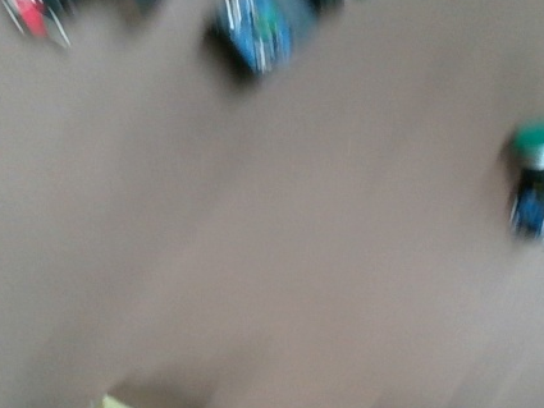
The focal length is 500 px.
<question>Could you work out the distance between the surface at (167, 13) and the surface at (33, 138), in mm? Roughly is fine. Tell me briefly.</question>
<answer>roughly 83 mm</answer>
<question>Depth of the surface at (167, 13) from the viewer, in mm? Roughly is fine. Answer in a sentence.</question>
<answer>The camera is 238 mm from the surface at (167, 13).</answer>
<question>How far into the scene is the surface at (245, 274), counting from the camera, in mm? Roughly is fine. Tell me briefly.</question>
<answer>Roughly 279 mm.</answer>
<question>how far is the surface at (202, 329) from the surface at (254, 111) in real life
Measure in mm. Roughly is fine. Answer in a sentence.</question>
<answer>I'd say 122 mm.</answer>
<question>In this picture, how far from the camera is the surface at (254, 111), in mm? Roughly is fine. Answer in a sentence.</question>
<answer>The camera is 263 mm from the surface at (254, 111).</answer>
